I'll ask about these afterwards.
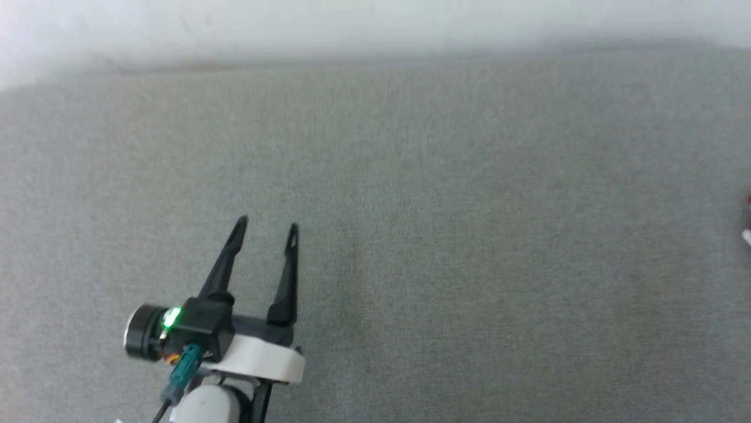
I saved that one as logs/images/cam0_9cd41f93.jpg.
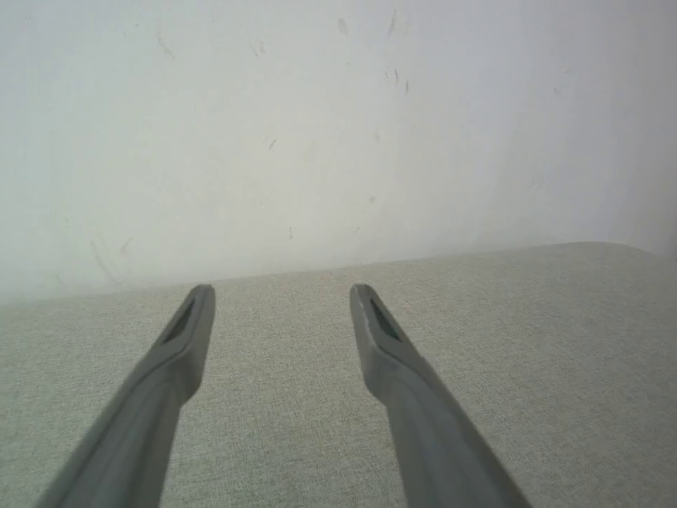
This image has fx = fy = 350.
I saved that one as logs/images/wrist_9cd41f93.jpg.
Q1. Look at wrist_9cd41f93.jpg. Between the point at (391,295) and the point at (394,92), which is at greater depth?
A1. point at (394,92)

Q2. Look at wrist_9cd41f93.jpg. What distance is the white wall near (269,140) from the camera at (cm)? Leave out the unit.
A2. 44.5

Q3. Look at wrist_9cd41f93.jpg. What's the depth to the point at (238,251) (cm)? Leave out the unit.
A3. 50.5

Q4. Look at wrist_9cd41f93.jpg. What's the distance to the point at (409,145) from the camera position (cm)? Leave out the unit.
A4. 52.1

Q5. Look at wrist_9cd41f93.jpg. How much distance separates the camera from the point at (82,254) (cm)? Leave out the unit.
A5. 42.5

